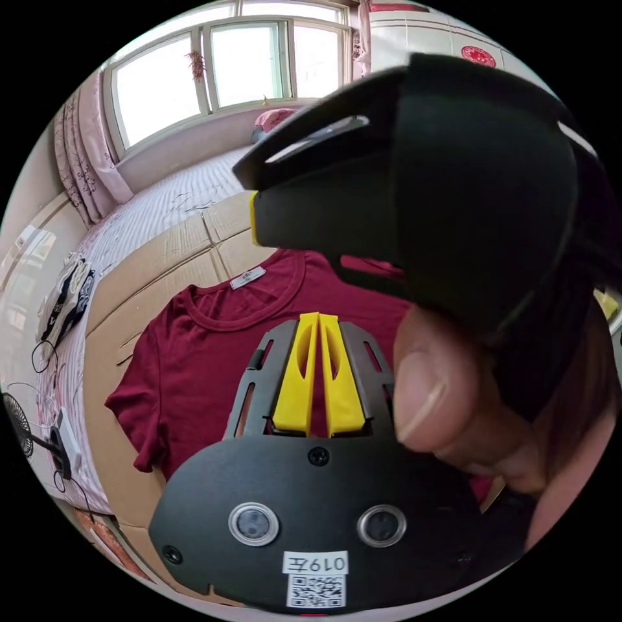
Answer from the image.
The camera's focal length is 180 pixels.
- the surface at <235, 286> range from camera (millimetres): 372
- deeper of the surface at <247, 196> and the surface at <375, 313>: surface at <247, 196>
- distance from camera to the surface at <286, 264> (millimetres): 401
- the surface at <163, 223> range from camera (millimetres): 657
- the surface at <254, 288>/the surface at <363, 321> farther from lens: surface at <254, 288>
